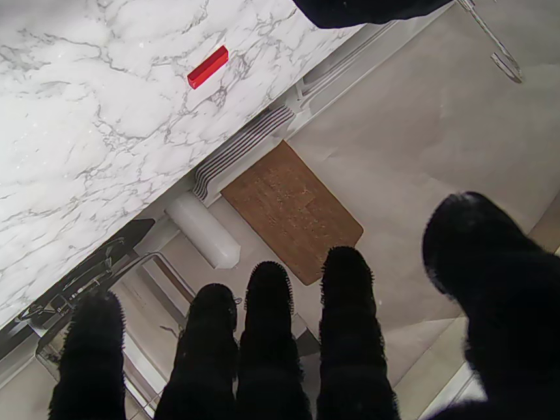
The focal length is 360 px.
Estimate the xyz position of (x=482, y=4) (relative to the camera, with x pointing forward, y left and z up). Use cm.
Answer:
(81.3, -45.3, 46.0)

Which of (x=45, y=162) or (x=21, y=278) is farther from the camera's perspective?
(x=21, y=278)

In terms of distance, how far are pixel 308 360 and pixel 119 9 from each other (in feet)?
1.880

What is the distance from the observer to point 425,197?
0.737 metres

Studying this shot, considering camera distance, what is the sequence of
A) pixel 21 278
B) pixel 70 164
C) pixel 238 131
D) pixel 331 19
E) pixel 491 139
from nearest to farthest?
pixel 331 19 → pixel 70 164 → pixel 21 278 → pixel 238 131 → pixel 491 139

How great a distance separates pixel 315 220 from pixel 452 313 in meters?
0.330

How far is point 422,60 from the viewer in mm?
772

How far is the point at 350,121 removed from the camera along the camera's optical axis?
735 mm

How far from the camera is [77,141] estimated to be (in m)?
0.261

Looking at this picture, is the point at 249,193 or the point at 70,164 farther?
the point at 249,193

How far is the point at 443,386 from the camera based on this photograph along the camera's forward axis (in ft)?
2.247

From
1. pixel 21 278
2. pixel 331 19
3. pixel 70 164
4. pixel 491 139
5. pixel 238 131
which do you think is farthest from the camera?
pixel 491 139

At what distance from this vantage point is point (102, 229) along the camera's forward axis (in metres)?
0.496

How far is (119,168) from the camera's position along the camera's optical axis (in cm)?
36.7

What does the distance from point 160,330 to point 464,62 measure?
83.3 cm

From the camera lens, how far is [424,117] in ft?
2.483

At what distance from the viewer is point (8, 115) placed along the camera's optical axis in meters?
0.186

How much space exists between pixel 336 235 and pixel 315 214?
2.30 inches

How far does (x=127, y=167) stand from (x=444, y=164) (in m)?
0.631

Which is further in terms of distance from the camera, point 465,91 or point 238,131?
point 465,91

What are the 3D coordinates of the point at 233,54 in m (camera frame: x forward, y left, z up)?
(0.354, 0.046, 0.155)

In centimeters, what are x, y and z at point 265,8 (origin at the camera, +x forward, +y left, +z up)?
(32.2, 1.4, 18.2)

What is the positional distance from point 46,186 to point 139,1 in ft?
0.555
